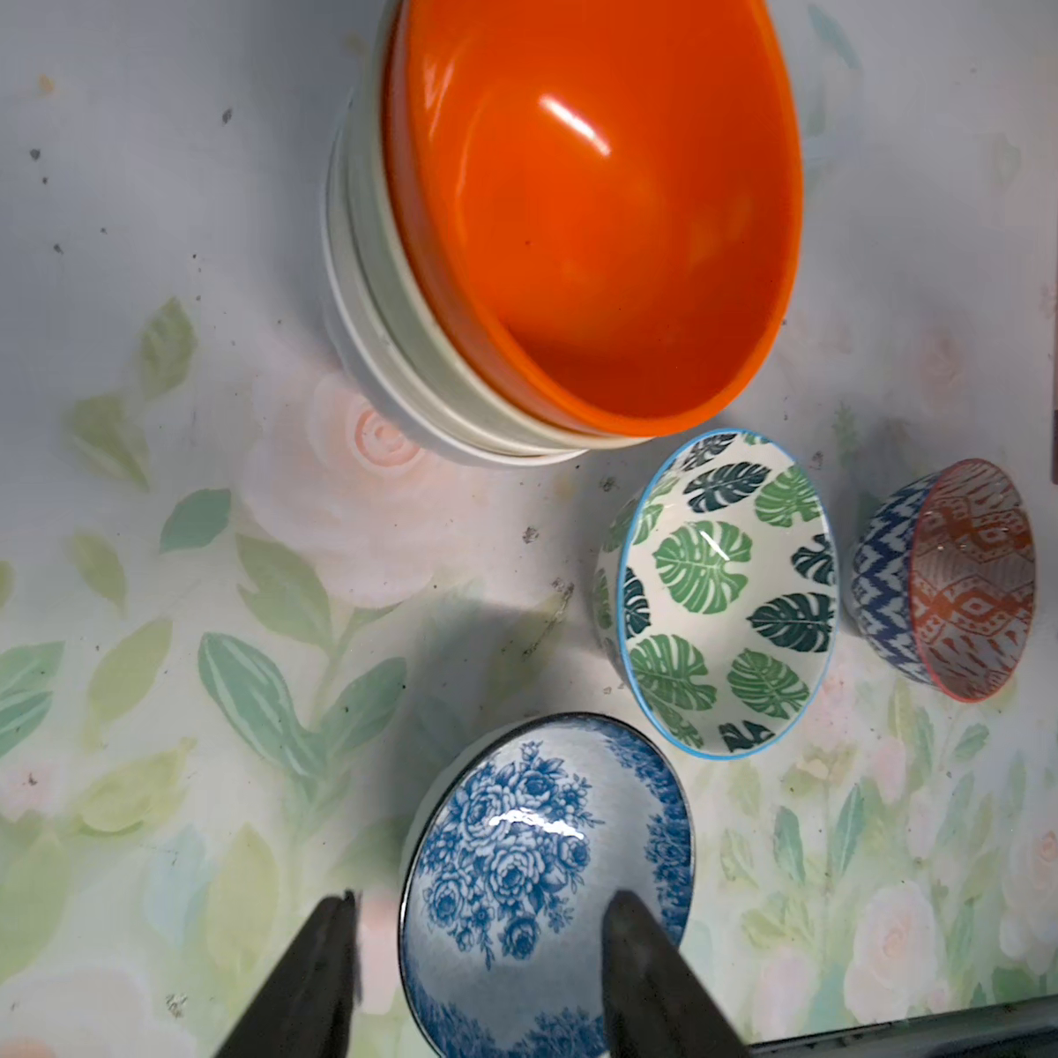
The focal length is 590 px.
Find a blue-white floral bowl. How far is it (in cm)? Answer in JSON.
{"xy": [544, 880], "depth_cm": 24.6}
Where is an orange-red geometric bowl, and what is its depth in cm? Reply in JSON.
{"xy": [965, 583], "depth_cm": 34.9}
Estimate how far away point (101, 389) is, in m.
0.189
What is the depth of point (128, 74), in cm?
18.9
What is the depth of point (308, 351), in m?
0.215
